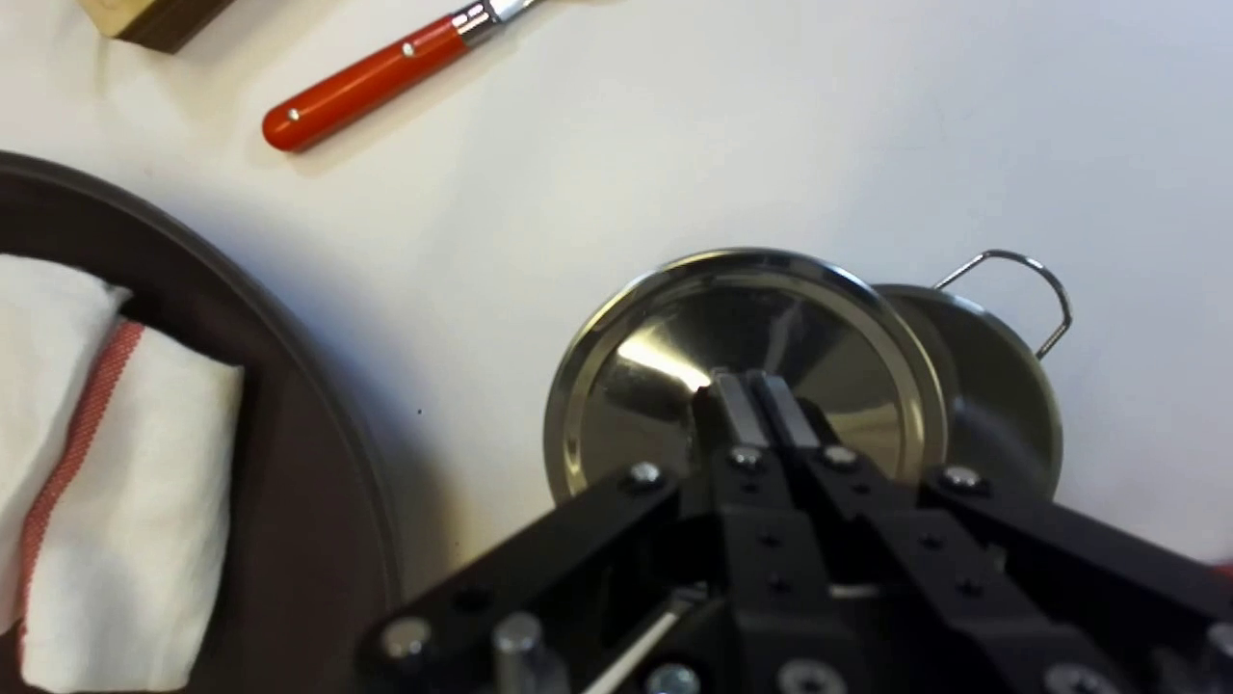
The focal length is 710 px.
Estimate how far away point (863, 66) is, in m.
0.249
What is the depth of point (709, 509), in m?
0.119
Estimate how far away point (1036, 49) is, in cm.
24.0
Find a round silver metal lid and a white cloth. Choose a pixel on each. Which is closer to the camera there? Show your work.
Round silver metal lid: at (738, 309), depth: about 17.9 cm
White cloth: at (126, 523), depth: about 28.2 cm
Compare the depths: 17.9 < 28.2
Answer: round silver metal lid
